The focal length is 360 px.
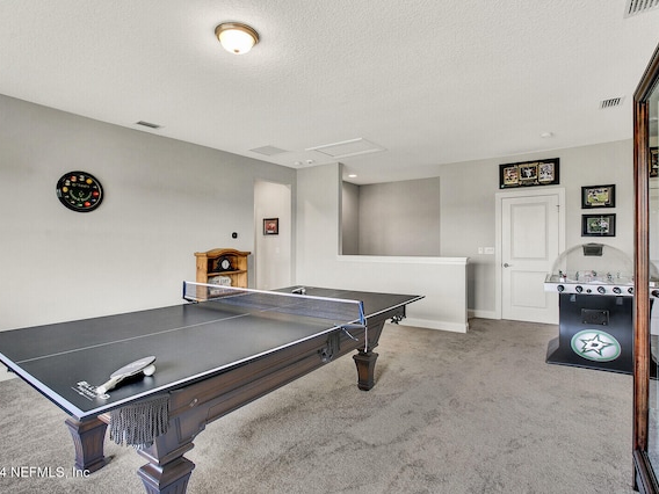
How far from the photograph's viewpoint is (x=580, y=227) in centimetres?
496

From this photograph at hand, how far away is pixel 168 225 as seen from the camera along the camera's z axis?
468cm

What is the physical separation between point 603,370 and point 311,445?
9.76 feet

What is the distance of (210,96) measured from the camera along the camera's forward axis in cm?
335

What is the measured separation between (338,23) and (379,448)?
2615 mm

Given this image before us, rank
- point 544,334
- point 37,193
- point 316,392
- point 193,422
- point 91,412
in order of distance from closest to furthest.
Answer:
1. point 91,412
2. point 193,422
3. point 316,392
4. point 37,193
5. point 544,334

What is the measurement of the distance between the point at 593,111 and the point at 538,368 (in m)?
2.68

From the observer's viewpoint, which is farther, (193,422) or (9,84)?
(9,84)

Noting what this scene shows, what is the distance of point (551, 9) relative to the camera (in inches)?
81.9

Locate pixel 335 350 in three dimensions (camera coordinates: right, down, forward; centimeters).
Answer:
(4, 64, 222)

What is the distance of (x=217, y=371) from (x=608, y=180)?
18.3ft

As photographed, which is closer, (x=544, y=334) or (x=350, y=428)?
(x=350, y=428)

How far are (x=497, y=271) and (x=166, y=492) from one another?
536 cm

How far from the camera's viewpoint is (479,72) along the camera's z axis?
282cm

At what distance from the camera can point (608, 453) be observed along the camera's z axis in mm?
2080

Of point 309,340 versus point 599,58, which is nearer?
point 309,340

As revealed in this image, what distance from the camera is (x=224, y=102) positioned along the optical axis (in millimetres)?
3488

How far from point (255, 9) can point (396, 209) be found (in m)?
6.33

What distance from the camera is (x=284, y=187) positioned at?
6.92 meters

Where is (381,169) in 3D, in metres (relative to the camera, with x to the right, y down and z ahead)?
(0.97, -1.45, 6.73)

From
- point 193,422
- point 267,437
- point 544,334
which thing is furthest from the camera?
point 544,334

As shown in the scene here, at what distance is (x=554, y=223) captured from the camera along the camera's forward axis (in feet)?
16.9

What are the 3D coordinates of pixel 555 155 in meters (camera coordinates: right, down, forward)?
(3.26, -1.32, 5.14)
